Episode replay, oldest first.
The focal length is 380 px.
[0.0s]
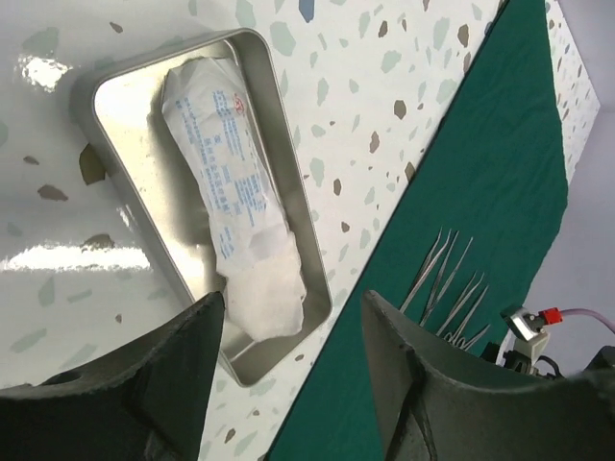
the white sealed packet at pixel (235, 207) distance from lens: 0.198 meters.
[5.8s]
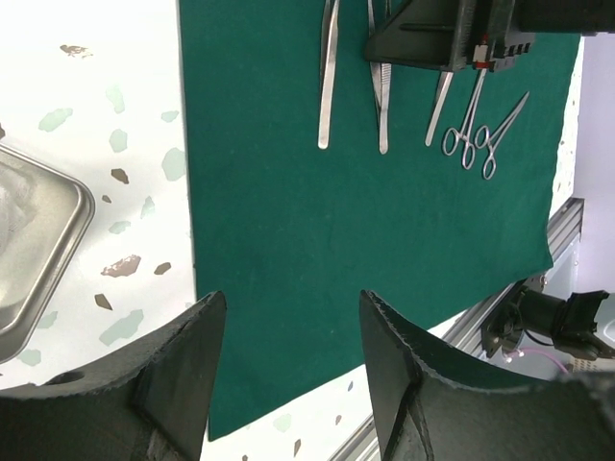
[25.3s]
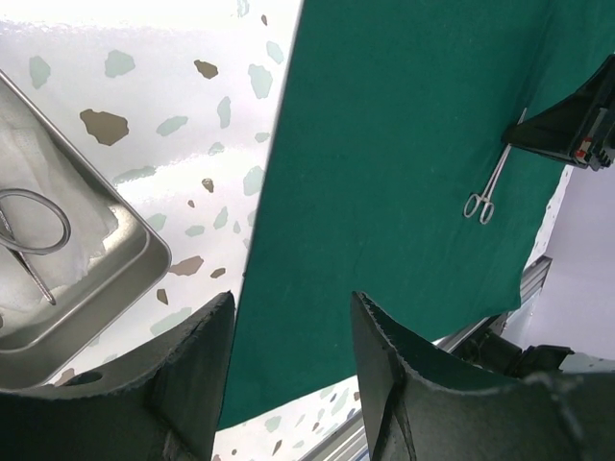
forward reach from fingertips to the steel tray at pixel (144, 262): 0.037 meters.
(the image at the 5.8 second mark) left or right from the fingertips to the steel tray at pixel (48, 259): Left.
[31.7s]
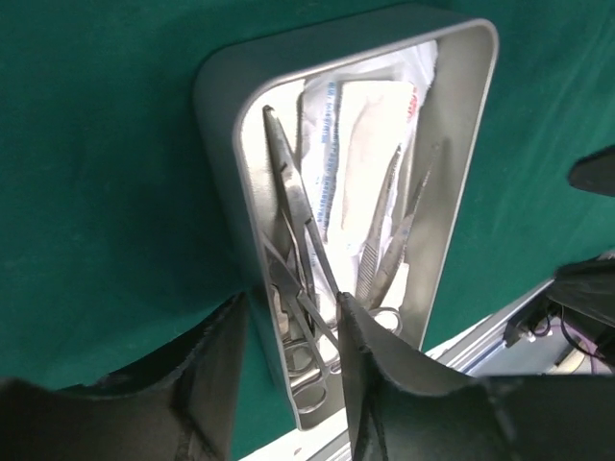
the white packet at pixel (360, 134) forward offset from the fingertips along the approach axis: 0.029 meters.
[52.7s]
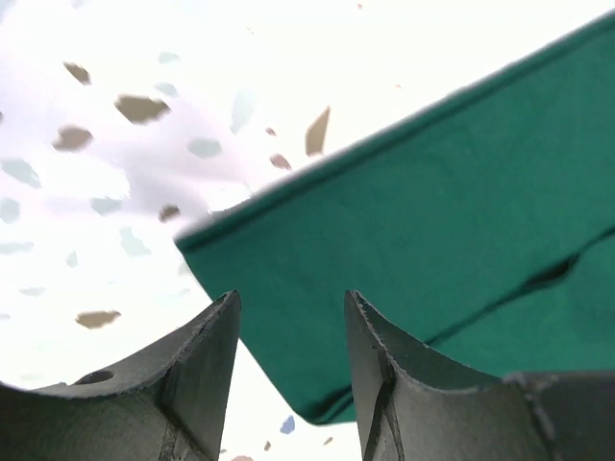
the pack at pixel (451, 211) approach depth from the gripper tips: 0.086 meters.
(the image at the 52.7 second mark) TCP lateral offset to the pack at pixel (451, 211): Right: 0.096 meters.
